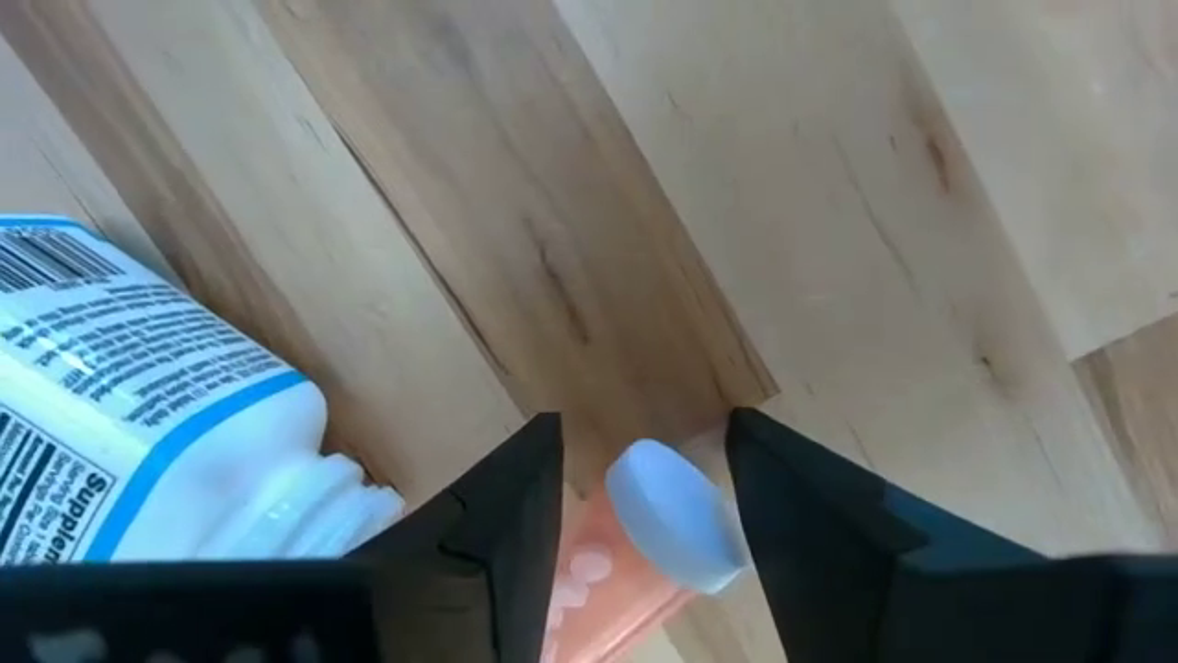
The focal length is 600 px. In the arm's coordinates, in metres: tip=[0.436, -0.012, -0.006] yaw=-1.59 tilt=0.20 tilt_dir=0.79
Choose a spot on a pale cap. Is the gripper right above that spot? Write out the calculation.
Pale cap: pixel (643, 535)
Spot straight below the gripper: (658, 433)
Error right in the image: about -0.002 m
Error up in the image: about -0.015 m
Image right, in the arm's axes = (cos(yaw), sin(yaw)) = (cos(-1.59), sin(-1.59)) = (-0.019, -1.000)
Image up, in the arm's axes = (-sin(yaw), cos(yaw)) = (1.000, -0.019)
Move = error right * image right + error up * image up = -0.002 * (-0.019, -1.000) + (-0.015) * (1.000, -0.019) = (-0.015, 0.002) m
Target = tip + move = (0.436, -0.012) + (-0.015, 0.002) = (0.421, -0.010) m
Distance to move = sqrt((-0.015)^2 + 0.002^2) = 0.015 m
Lined up (within 0.02 m)? 0.015 < 0.02, so yes
